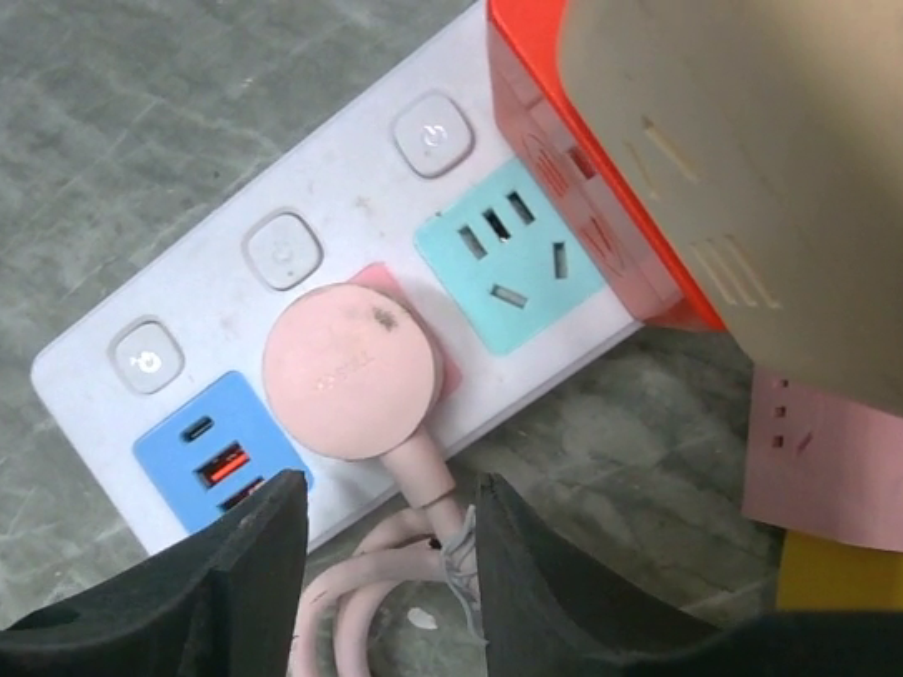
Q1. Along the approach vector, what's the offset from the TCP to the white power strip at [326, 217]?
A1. Roughly 5.1 centimetres.

